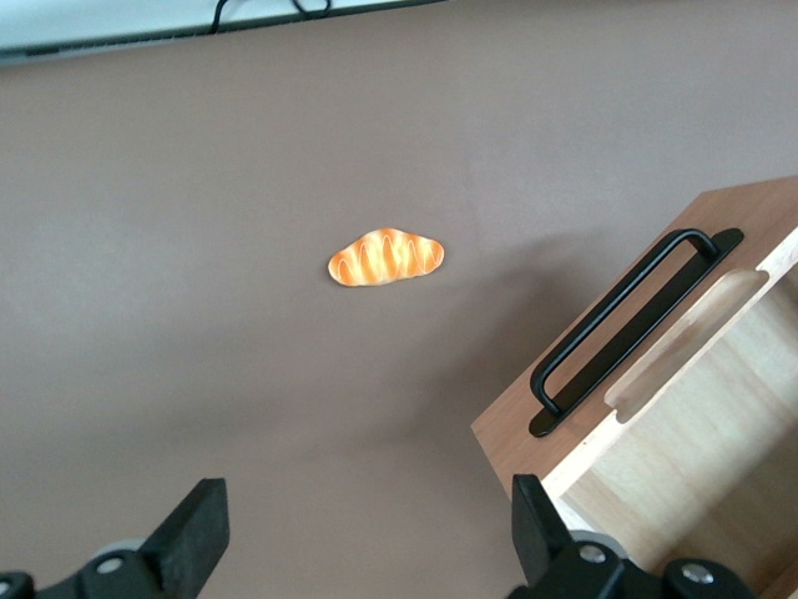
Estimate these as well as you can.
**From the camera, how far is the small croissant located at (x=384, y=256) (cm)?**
57cm.

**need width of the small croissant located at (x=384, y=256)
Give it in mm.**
64mm.

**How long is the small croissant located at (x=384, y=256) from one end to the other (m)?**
0.14m.

